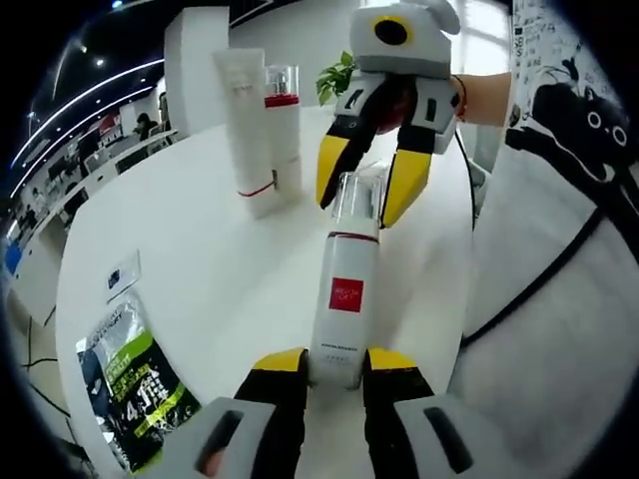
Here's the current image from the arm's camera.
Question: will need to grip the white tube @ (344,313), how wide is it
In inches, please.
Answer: 1.1

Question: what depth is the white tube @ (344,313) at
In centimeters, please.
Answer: 9.5

